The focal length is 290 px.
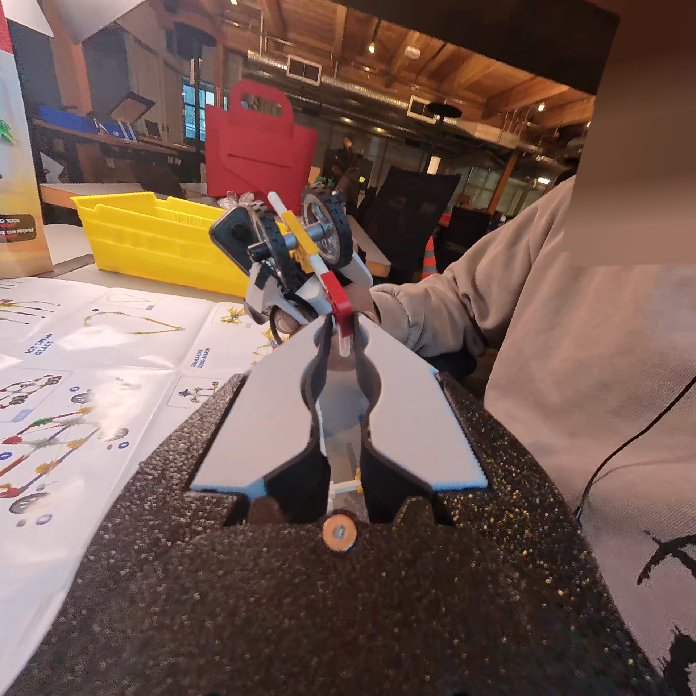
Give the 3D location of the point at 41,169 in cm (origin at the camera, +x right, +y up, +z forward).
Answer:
(-169.0, 98.3, 160.8)

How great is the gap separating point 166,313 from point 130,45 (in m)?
5.660

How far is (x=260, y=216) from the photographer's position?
0.442 ft

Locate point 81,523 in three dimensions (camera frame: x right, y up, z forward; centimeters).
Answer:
(-15.5, -10.2, 17.0)

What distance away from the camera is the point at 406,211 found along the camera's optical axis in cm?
123.1

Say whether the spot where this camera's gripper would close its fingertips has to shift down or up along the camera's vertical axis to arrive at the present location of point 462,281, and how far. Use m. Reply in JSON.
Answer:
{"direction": "up", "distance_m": 0.077}

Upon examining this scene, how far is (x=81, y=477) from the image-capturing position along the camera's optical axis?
19.2 centimetres

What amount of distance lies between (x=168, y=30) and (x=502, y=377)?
6548 millimetres

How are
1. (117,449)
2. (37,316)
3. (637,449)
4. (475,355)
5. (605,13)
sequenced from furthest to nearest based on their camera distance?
(605,13)
(475,355)
(37,316)
(117,449)
(637,449)

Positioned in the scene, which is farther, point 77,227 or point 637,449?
point 77,227

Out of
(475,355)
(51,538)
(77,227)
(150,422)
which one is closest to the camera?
(51,538)

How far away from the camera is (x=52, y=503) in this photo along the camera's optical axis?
175 millimetres

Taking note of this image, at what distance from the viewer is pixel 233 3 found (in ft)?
14.600

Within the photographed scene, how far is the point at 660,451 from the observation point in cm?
17.5

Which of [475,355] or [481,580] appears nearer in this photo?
[481,580]

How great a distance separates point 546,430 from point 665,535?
91mm

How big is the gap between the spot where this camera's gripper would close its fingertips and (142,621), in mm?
126

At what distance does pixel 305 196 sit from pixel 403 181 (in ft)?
4.361

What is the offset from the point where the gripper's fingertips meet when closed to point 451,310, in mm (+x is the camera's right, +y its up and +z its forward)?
(140, 36, 241)

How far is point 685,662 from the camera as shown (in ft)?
0.469

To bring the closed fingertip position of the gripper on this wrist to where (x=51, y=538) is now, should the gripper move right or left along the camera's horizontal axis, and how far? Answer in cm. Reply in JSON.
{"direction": "left", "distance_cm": 16.3}

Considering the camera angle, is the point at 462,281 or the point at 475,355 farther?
the point at 475,355

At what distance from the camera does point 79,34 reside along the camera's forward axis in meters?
0.462

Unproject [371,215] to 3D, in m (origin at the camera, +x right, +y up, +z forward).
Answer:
(0.114, 0.633, 1.399)

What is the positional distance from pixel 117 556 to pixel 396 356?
8.6cm

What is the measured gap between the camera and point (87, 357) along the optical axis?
11.38 inches

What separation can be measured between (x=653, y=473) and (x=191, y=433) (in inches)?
9.84
